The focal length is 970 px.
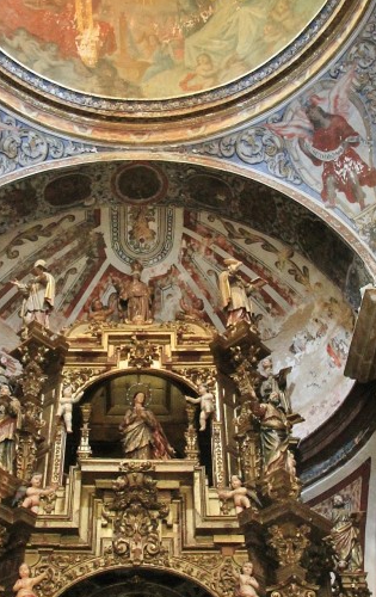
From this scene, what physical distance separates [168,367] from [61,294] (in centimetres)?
275

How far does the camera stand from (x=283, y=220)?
14.9m

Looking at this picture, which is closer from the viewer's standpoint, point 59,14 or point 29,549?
point 29,549

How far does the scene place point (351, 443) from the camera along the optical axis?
13.8 metres

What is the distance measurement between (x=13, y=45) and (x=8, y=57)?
0.29 m

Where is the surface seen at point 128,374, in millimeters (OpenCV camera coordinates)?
(-873, 1108, 14213)

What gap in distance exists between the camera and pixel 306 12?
1484 cm

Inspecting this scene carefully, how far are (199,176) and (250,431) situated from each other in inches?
168

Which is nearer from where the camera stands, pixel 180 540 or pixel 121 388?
pixel 180 540

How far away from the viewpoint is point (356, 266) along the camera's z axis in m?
13.7

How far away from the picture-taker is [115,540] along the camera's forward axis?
1148cm

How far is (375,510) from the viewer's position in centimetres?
1340

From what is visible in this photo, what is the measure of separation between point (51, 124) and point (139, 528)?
257 inches

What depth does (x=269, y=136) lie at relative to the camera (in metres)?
14.8

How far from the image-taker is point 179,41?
1577 centimetres

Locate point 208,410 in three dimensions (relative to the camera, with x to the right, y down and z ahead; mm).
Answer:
(279, 1541, 13452)

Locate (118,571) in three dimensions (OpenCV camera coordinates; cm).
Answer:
(-81, 318, 1133)

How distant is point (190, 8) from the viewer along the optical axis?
15839mm

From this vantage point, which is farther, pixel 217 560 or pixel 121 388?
pixel 121 388

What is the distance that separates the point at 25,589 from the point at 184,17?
9.45 metres

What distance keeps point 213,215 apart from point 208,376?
3.01m
